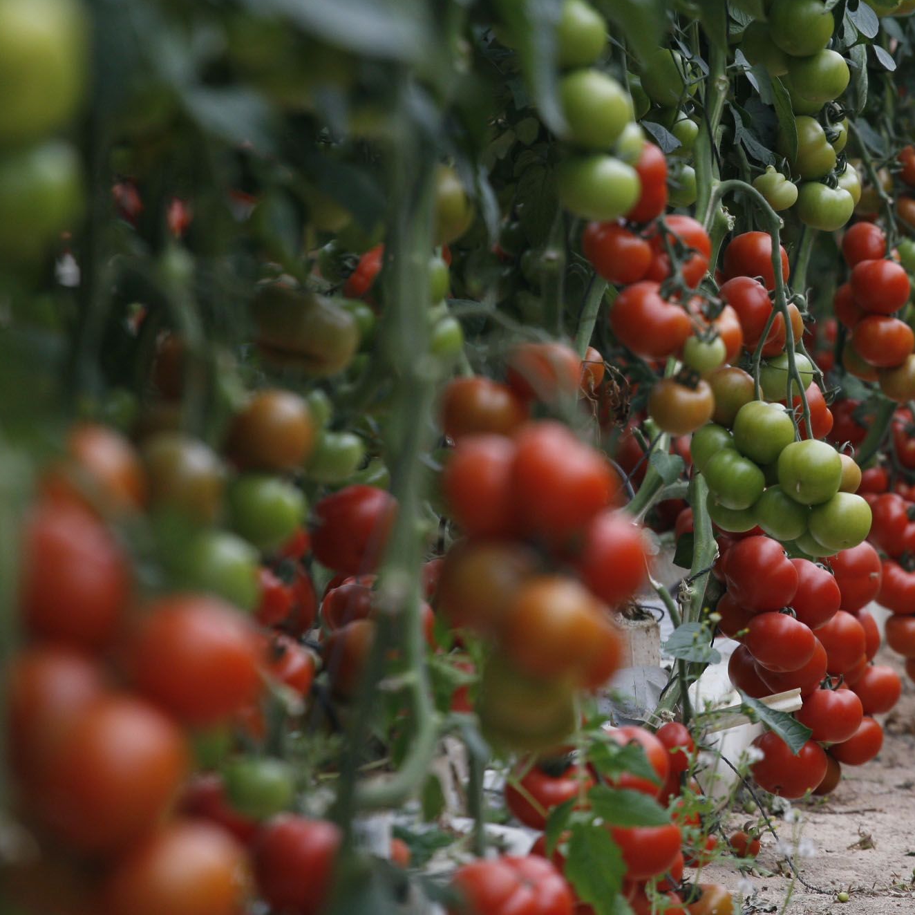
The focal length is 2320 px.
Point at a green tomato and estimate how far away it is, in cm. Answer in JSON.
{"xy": [19, 59], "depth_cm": 85.6}
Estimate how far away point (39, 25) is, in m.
0.857
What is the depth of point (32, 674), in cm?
89.3
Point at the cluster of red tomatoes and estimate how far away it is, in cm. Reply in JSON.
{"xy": [534, 544], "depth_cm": 104.3}
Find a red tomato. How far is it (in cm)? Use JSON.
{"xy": [74, 578], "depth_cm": 90.3}
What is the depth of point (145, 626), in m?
0.917
